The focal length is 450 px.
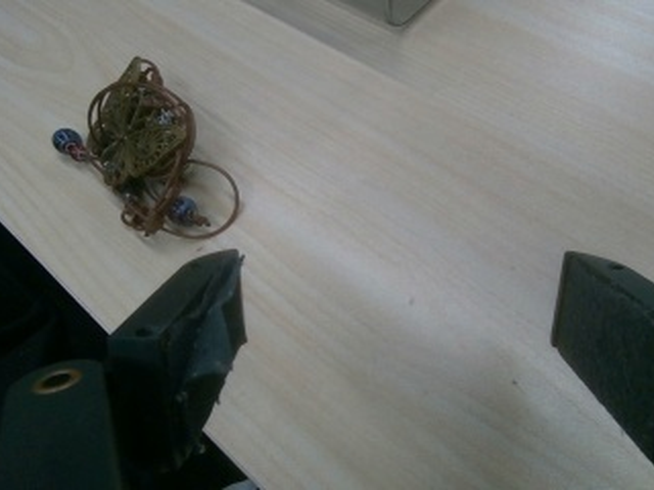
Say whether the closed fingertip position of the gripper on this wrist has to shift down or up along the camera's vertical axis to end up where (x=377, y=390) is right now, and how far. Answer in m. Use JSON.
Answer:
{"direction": "down", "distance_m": 0.035}

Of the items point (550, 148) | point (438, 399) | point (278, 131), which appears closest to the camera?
point (438, 399)

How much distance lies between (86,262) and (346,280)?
0.090 meters

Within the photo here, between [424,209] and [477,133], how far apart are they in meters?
0.037

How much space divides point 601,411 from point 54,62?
25.3cm

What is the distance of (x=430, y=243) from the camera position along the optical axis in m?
0.141

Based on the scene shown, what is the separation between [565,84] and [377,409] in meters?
0.135

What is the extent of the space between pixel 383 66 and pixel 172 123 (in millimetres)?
84

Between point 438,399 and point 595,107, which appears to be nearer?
point 438,399

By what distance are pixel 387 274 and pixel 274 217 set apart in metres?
0.044

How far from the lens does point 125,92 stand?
0.525 feet

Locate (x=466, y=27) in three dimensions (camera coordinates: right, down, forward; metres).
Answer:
(0.058, -0.090, 0.179)

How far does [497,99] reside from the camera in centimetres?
16.2

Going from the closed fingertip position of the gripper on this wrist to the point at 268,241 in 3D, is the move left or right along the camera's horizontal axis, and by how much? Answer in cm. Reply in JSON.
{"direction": "left", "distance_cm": 3.6}

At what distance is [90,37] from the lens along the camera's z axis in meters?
0.212

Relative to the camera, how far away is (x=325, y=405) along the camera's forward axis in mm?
126

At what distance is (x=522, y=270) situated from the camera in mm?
133

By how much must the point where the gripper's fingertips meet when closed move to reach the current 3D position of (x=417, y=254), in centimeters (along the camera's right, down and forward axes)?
(1.3, -0.4, 2.9)

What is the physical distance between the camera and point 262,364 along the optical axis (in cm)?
13.3

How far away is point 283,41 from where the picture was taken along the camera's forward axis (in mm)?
191

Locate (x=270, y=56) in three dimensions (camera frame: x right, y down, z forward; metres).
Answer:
(-0.023, -0.079, 0.188)

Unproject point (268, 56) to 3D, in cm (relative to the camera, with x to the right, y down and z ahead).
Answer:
(-2.4, -7.9, 18.8)

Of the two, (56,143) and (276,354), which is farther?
(56,143)

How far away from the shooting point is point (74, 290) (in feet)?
0.504

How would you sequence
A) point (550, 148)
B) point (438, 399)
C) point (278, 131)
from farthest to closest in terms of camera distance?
point (278, 131) → point (550, 148) → point (438, 399)

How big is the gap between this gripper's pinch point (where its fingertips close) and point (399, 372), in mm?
34
